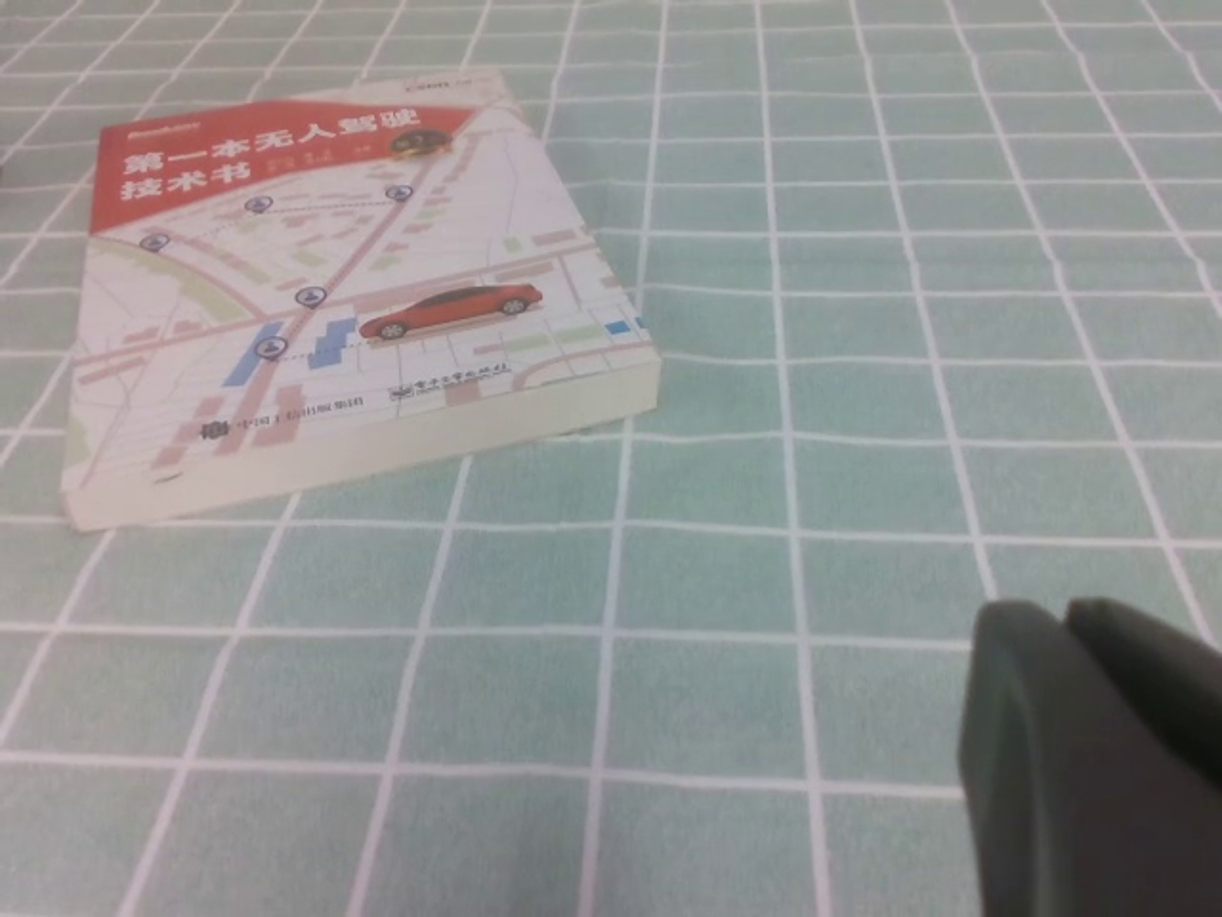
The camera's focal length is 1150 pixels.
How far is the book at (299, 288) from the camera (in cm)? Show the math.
True size: about 17.1 cm
Edges: (77, 336), (585, 227)
Apparent size = sqrt((585 - 77)^2 + (336 - 227)^2) = 520 px
Distance = focal length * true size / apparent size = 1150 * 17.1 / 520 = 37.8 cm
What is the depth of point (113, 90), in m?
0.557
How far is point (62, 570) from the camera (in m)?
0.316
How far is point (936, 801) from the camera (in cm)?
24.8
